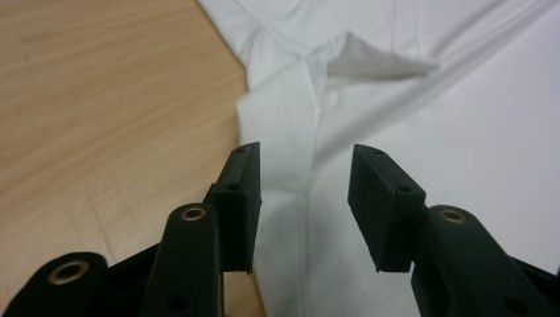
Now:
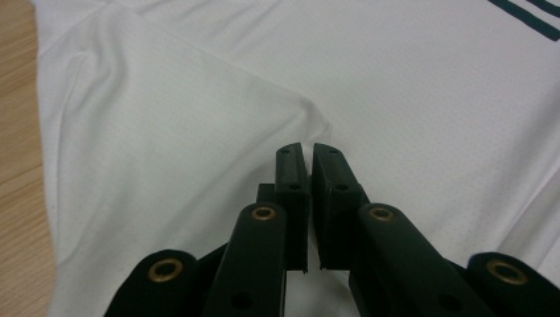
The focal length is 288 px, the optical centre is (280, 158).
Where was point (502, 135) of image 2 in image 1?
[465, 14]
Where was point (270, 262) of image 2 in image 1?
on the gripper
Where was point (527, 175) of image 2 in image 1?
[478, 29]
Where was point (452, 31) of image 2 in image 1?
out of view
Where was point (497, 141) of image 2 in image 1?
[461, 16]
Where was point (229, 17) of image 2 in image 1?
out of view
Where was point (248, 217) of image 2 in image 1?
on the gripper
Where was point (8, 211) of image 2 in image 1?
[162, 20]
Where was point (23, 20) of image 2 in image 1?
out of view
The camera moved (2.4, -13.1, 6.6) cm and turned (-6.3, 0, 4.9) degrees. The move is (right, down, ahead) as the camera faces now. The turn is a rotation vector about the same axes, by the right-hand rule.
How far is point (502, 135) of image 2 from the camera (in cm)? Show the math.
In image 1: (465, 14)
Lens distortion: small
Without the rotation = (465, 14) rotated by (6.3, 0, -4.9) degrees = (462, -45)
Parallax in y = -45 - 135 = -180 px
Pixels from centre = -45 - 158 = -203 px
Depth = (focal length * move down - pixels from centre * move ahead) / parallax = (288 * (-13.1) - (-203) * 6.6) / (-180) = (-3772.8 - (-1339.8)) / (-180) = -2433 / (-180) = 13.5 cm
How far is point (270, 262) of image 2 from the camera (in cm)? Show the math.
In image 1: it moves with the camera, so can't triangulate
Estimated depth: about 5.8 cm
